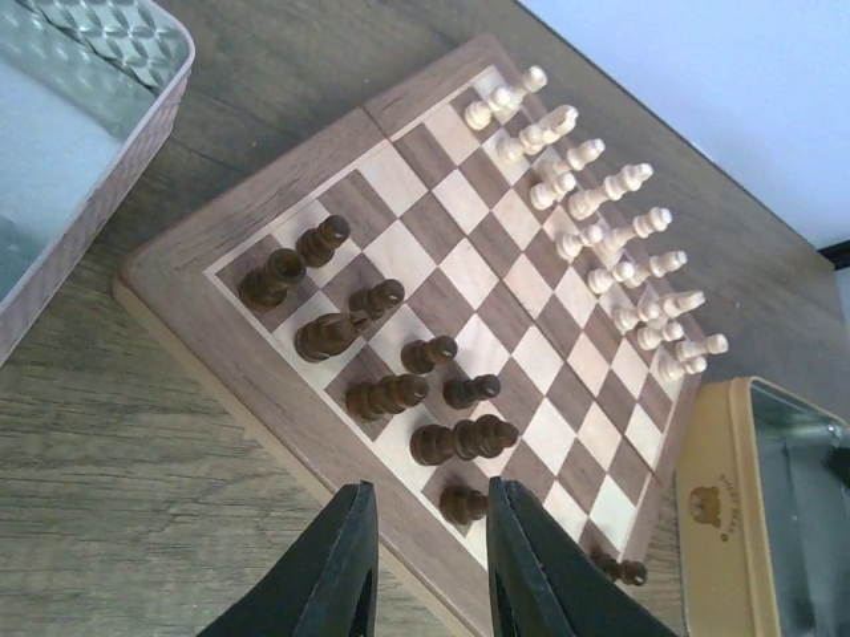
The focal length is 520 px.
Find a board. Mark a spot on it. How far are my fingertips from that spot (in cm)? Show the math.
Where the fingertips would meet: pixel (433, 512), depth ≈ 9.5 cm
Board: pixel (444, 219), depth ≈ 27.2 cm
Forward = object depth - fingertip depth = 27.2 - 9.5 = 17.7 cm
Right of the fingertips ≈ 0.7 cm
Down from the fingertips ≈ -8.9 cm
Straight-line distance = √(forward² + right² + down²) = √(17.7² + 0.7² + (-8.9)²) = 19.8 cm
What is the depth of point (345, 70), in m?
0.296
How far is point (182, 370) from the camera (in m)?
0.203
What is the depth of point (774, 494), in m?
0.455
